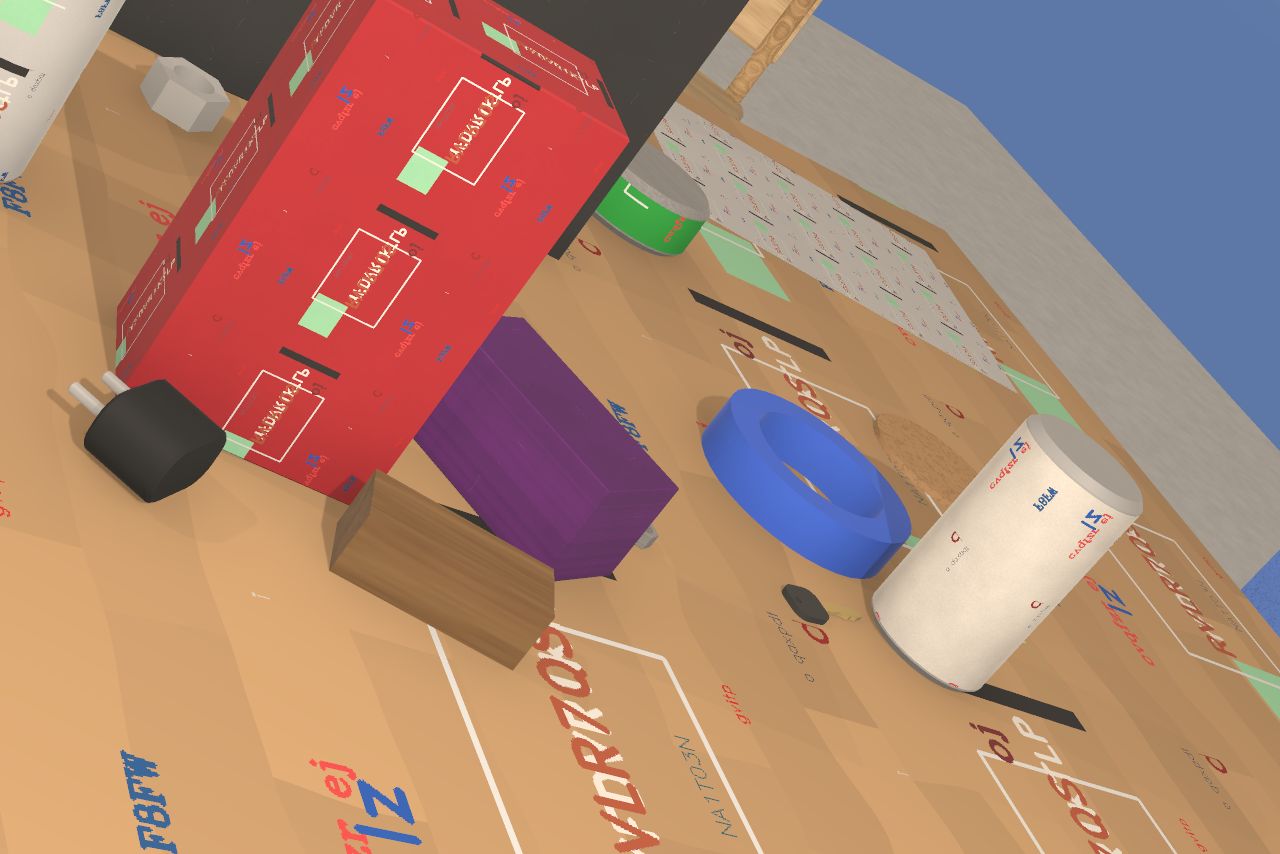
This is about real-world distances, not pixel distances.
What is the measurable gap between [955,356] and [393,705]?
0.824 m

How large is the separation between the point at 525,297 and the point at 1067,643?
34.8 centimetres

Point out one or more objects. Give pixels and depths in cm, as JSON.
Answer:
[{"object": "coaster", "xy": [923, 458], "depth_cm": 116.2}]

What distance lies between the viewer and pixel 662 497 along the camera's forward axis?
0.784 meters

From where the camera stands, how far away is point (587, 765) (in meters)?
0.685

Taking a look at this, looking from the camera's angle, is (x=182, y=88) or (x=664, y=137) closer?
(x=182, y=88)

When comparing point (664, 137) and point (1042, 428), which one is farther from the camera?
point (664, 137)

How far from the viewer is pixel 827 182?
1.573m

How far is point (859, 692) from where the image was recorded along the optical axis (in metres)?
0.866

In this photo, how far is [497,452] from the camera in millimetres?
774

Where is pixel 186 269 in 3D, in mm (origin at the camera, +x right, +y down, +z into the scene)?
(-152, -53, 674)

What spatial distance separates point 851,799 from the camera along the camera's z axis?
784 mm

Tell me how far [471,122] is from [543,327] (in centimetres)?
32.7

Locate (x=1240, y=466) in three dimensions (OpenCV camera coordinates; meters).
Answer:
(1.593, 0.105, 5.347)

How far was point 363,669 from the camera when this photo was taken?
64.8 centimetres

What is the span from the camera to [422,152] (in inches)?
25.66

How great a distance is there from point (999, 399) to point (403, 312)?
77.1cm

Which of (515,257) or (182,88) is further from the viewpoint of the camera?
(182,88)
